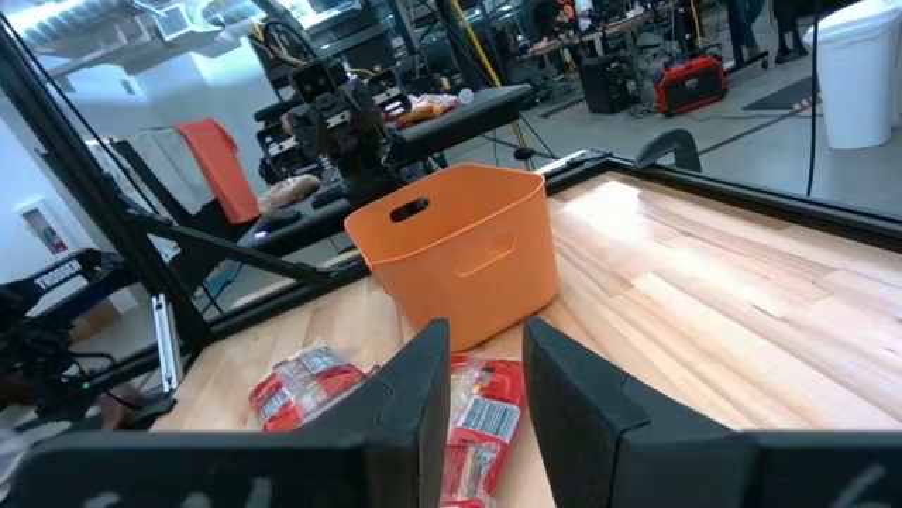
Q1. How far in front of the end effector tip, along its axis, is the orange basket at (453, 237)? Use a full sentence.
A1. The remaining forward travel before the fingers are even with the orange basket at (453, 237) is 27.2 centimetres.

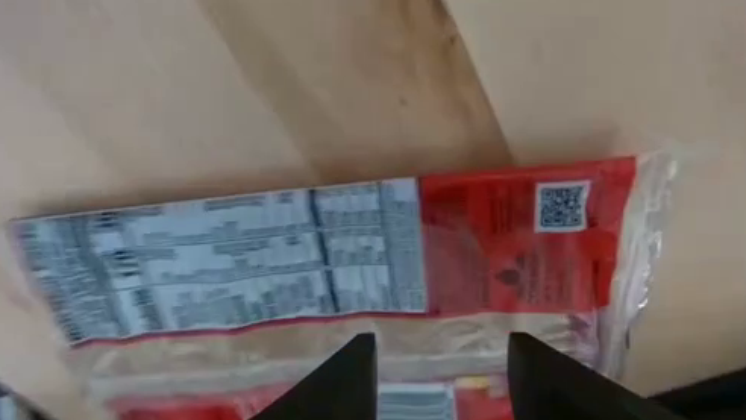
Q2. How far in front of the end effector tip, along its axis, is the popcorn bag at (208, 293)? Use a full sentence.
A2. The remaining forward travel before the fingers are even with the popcorn bag at (208, 293) is 2.5 centimetres.

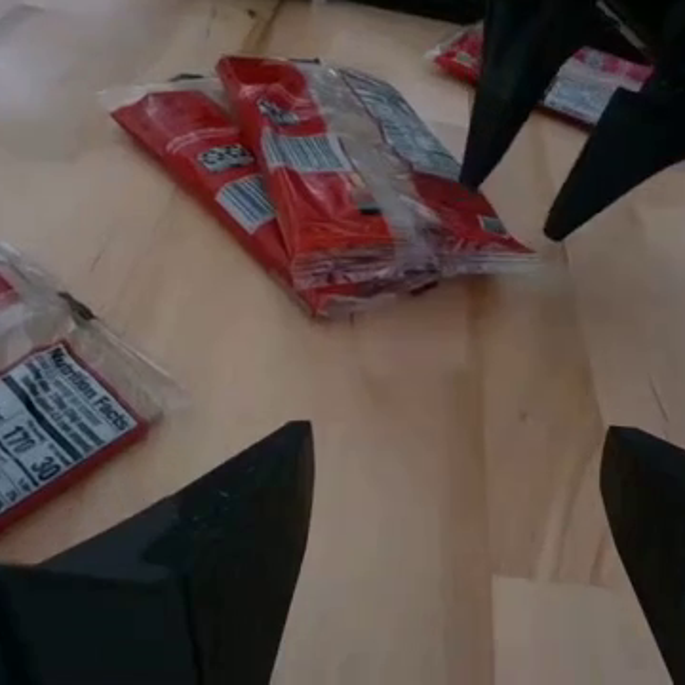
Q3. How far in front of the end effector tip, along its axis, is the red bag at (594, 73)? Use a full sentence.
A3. The remaining forward travel before the fingers are even with the red bag at (594, 73) is 36.6 centimetres.

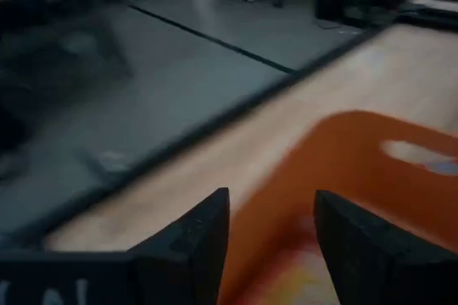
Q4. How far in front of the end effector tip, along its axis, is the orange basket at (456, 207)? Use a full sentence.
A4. The remaining forward travel before the fingers are even with the orange basket at (456, 207) is 12.3 centimetres.

